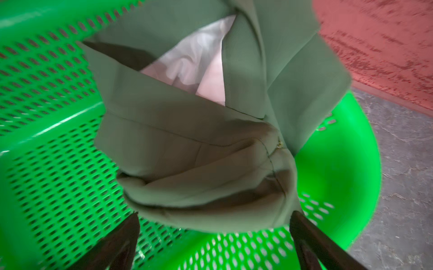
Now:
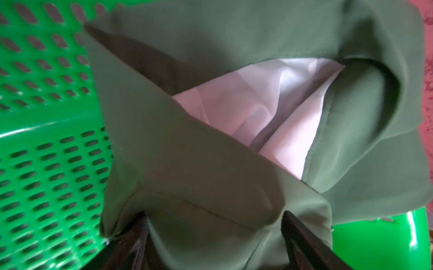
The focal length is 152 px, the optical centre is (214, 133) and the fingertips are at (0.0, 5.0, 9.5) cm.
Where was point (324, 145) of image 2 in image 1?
[233, 73]
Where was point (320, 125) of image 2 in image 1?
[223, 60]
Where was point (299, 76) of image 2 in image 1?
[213, 35]
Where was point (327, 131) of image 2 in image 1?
[229, 63]
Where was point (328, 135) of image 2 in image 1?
[231, 65]
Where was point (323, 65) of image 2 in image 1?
[227, 21]
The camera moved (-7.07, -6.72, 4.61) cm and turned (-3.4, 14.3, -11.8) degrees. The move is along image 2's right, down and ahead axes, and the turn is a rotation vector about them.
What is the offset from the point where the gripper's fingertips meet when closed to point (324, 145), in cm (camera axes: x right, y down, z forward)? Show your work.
Same point in image 1: (233, 73)
Lens distortion: small
Corrected for the turn = (233, 73) rotated by (3.4, -14.3, 11.8) degrees = (208, 64)
Parallax in x = 208 - 324 = -116 px
Pixels from centre = 208 - 214 = -6 px
Depth = (focal length * move right - pixels from centre * move ahead) / parallax = (152 * (-7.07) - (-6) * 4.61) / (-116) = (-1074.64 - (-27.66)) / (-116) = -1046.98 / (-116) = 9.0 cm
Right of the camera = (x - centre x) * depth / focal length = (324 - 214) * 9.0 / 152 = 6.5 cm
Down from the camera = (y - centre y) * depth / focal length = (145 - 133) * 9.0 / 152 = 0.7 cm
Offset = (right, down, depth) - fingertips = (6.5, 0.7, 9.0) - (0.0, 5.0, 9.5) = (6.5, -4.3, -0.5) cm
Between the fingers? no
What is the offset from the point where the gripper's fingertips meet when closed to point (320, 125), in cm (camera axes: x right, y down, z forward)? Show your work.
Same point in image 1: (223, 60)
Lens distortion: small
Corrected for the turn = (223, 60) rotated by (3.4, -14.3, 11.8) degrees = (201, 48)
Parallax in x = 201 - 320 = -119 px
Pixels from centre = 201 - 214 = -13 px
Depth = (focal length * move right - pixels from centre * move ahead) / parallax = (152 * (-7.07) - (-13) * 4.61) / (-119) = (-1074.64 - (-59.93)) / (-119) = -1014.71 / (-119) = 8.5 cm
Right of the camera = (x - centre x) * depth / focal length = (320 - 214) * 8.5 / 152 = 5.9 cm
Down from the camera = (y - centre y) * depth / focal length = (125 - 133) * 8.5 / 152 = -0.4 cm
Offset = (right, down, depth) - fingertips = (5.9, -0.4, 8.5) - (0.0, 5.0, 9.5) = (5.9, -5.4, -1.0) cm
Between the fingers? no
